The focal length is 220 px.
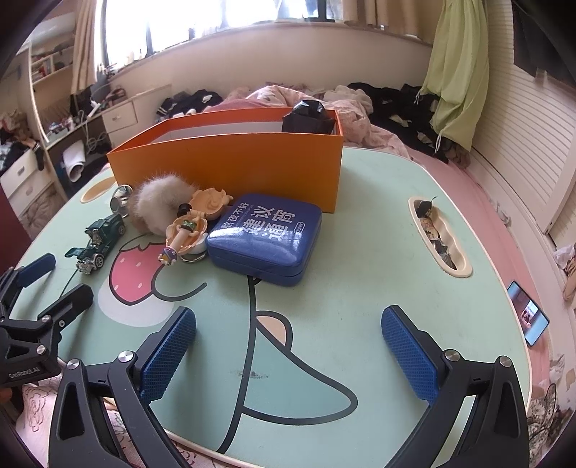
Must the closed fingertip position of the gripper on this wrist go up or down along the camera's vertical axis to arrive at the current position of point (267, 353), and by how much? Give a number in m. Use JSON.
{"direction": "down", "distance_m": 0.019}

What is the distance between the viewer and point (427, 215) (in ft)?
0.629

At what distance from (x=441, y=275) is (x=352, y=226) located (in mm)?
81

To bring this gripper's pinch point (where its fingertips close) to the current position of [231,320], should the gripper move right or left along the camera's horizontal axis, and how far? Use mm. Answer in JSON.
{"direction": "left", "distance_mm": 32}

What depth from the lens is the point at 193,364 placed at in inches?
3.68

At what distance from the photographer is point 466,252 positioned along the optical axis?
0.474 ft

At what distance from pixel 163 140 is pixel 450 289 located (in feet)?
1.202

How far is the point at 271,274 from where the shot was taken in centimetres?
12.6

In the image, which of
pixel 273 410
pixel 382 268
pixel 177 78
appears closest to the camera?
pixel 273 410

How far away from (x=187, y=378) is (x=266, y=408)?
0.042 m

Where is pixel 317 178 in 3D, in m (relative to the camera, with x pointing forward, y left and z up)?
(0.162, -0.023, 0.049)

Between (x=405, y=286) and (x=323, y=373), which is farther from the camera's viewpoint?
(x=405, y=286)

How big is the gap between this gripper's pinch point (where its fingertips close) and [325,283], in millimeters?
25

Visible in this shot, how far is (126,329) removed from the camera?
10.3cm

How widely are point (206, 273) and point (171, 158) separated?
106 millimetres

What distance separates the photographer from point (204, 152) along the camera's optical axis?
0.509 feet

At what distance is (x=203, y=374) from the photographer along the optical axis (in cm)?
9.0

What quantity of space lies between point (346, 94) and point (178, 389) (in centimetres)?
115.9

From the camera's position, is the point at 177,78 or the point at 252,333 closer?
the point at 252,333

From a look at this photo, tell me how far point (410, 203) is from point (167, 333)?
0.223 meters

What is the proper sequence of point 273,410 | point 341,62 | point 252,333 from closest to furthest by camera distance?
1. point 273,410
2. point 252,333
3. point 341,62

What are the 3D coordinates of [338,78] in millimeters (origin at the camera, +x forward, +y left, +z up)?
(1020, -299, 980)

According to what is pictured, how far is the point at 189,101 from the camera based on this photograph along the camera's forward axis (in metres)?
1.113

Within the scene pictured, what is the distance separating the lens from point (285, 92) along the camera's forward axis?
602 mm

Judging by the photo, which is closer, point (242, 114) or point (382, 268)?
point (382, 268)

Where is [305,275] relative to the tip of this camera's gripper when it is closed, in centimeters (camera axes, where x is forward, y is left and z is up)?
(0.7, -1.0, 1.7)

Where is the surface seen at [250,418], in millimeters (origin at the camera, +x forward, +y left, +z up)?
(75, 17, -79)
